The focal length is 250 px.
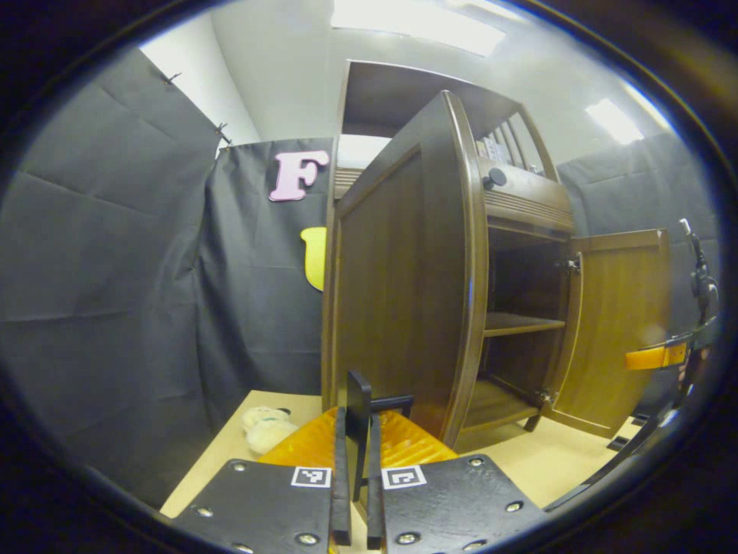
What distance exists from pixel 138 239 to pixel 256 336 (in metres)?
0.336

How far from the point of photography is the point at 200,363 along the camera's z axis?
1.424 feet

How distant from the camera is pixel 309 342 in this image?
18.98 inches

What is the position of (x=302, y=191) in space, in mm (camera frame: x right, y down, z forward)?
(-152, -226, 528)

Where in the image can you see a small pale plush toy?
(264, 427)

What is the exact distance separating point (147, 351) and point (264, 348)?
25.4cm

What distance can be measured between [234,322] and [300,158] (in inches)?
18.88

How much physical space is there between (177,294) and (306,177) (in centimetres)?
42.3

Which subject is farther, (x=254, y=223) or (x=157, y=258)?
(x=254, y=223)

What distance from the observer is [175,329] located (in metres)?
0.378

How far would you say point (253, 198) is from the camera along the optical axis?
514 mm

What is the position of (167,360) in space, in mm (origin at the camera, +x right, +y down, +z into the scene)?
(-400, 191, 341)

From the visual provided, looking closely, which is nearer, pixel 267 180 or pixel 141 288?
pixel 141 288

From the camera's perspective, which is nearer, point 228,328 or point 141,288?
point 141,288

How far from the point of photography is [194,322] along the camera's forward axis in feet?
1.409

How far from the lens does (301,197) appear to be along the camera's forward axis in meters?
0.525

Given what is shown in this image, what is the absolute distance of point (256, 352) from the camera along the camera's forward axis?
463mm

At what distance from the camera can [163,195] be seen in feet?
1.156
